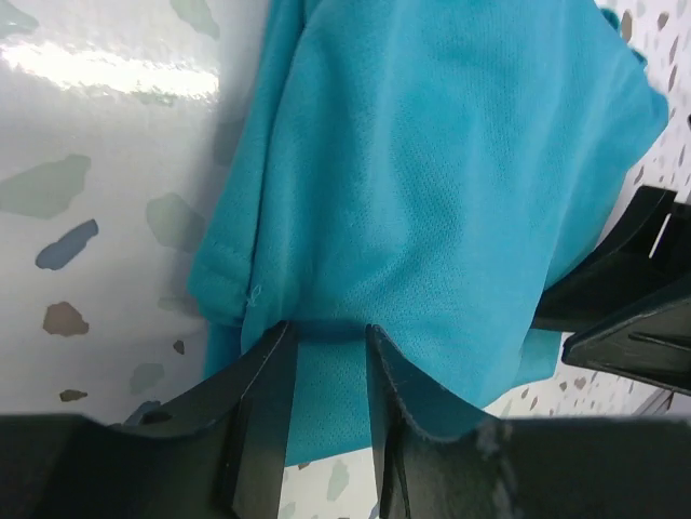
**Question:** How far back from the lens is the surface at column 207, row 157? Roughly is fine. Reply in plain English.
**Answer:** From the lens, the surface at column 207, row 157 is about 0.12m away.

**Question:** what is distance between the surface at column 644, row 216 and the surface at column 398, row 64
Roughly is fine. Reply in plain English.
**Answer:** The Euclidean distance from the surface at column 644, row 216 to the surface at column 398, row 64 measures 0.21m.

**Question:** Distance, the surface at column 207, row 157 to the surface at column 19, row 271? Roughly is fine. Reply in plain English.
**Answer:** The distance from the surface at column 207, row 157 to the surface at column 19, row 271 is 0.05m.

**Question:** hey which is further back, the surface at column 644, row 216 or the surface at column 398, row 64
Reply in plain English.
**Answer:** Between the surface at column 644, row 216 and the surface at column 398, row 64, the object deeper in the scene is the surface at column 644, row 216.

